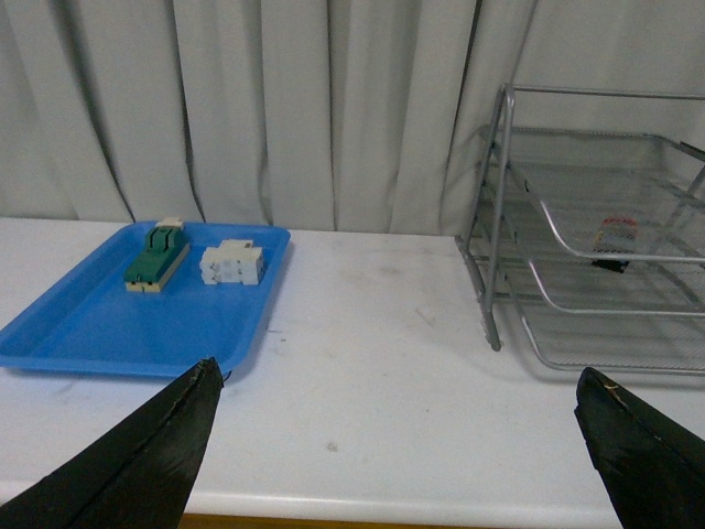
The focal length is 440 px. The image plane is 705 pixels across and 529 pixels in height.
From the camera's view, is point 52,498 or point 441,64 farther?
point 441,64

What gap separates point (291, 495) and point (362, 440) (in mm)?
79

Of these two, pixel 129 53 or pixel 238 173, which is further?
pixel 238 173

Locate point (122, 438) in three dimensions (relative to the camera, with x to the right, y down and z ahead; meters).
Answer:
(-0.038, 0.028, 0.072)

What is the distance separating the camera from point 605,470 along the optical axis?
0.289ft

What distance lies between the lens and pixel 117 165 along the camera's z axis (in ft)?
2.280

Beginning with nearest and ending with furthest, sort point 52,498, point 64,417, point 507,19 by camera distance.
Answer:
point 52,498, point 64,417, point 507,19

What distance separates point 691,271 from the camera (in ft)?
1.947

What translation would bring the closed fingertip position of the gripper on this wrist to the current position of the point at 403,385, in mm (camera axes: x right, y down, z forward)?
(44, 97, 353)

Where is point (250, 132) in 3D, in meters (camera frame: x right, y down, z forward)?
(-0.151, -0.205, 0.651)

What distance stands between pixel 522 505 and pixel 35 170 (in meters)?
0.832

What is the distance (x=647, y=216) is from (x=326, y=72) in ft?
1.647

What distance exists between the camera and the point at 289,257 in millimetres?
678

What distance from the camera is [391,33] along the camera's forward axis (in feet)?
1.900

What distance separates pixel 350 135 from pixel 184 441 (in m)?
0.611

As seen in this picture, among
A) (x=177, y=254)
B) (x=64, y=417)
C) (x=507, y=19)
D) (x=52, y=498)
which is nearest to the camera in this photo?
(x=52, y=498)

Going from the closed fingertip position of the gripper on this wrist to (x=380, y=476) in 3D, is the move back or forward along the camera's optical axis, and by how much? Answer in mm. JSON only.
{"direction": "forward", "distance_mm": 262}

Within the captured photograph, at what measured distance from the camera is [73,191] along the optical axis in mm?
718

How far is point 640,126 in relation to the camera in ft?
2.077

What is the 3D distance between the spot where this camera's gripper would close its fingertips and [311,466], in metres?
0.307

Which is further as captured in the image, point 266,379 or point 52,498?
point 266,379

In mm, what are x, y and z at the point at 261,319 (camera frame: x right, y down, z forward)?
(-104, 55, 505)

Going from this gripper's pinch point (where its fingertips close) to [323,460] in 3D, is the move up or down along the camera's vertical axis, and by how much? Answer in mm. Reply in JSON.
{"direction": "down", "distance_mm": 140}

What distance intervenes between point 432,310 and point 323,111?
0.322 meters

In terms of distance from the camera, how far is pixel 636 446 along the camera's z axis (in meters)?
0.080

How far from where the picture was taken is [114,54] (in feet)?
1.958

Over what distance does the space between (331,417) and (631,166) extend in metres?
0.593
